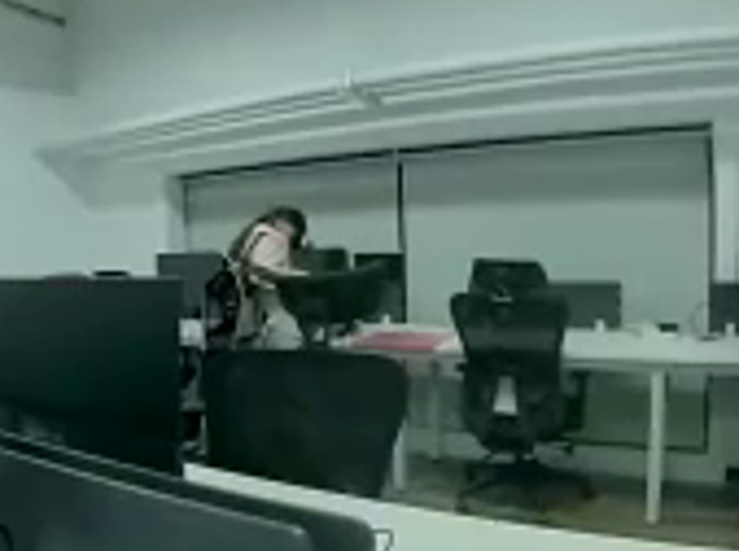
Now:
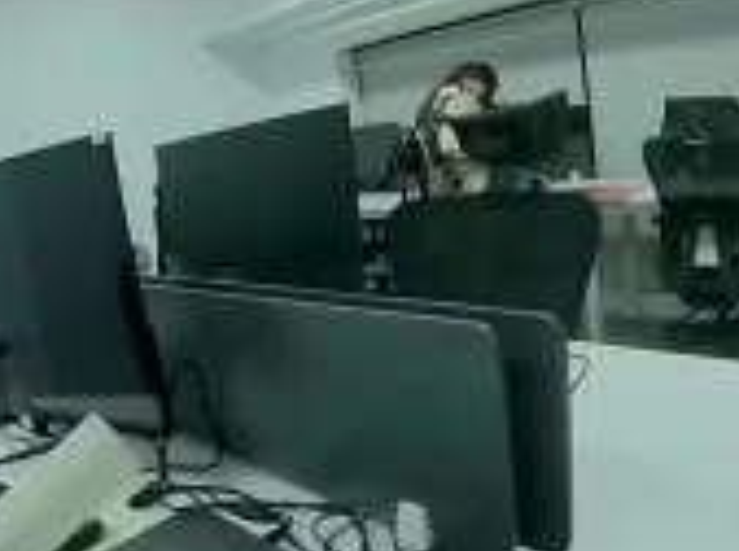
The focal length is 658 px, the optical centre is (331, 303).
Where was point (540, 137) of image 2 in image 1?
[355, 298]
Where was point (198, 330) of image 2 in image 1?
[7, 484]
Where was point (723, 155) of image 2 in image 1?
[524, 311]
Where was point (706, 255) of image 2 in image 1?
[505, 403]
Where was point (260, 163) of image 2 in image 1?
[82, 314]
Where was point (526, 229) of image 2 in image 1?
[338, 388]
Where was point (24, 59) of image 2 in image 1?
out of view
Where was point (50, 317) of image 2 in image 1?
out of view
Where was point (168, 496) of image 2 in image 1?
out of view
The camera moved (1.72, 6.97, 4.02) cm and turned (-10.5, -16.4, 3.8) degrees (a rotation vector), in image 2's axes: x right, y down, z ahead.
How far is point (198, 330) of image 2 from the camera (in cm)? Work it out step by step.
In image 1: (7, 484)
Lens distortion: too large to triangulate
Depth by eye ≈ 86.9 cm
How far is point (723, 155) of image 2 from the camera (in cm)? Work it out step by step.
In image 1: (524, 311)
Lens distortion: too large to triangulate
Depth by eye ≈ 232.7 cm
